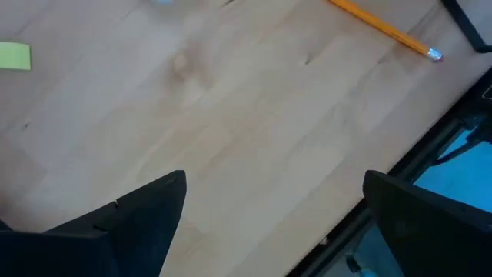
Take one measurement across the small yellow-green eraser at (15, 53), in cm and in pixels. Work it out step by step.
Physical size ≈ 2.1 cm
Edge pixels: (15, 43), (15, 68)
Size in the image = 68 − 43 = 25 px
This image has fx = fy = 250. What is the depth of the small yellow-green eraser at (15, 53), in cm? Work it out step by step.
Depth = focal length × physical size / size in the image = 250 × 2.1 / 25 = 21.0 cm
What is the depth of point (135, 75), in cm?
22.2
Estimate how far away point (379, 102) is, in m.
0.26
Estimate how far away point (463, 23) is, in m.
0.26
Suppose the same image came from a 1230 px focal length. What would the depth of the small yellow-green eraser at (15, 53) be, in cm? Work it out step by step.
Depth = focal length × physical size / size in the image = 1230 × 2.1 / 25 = 103.3 cm
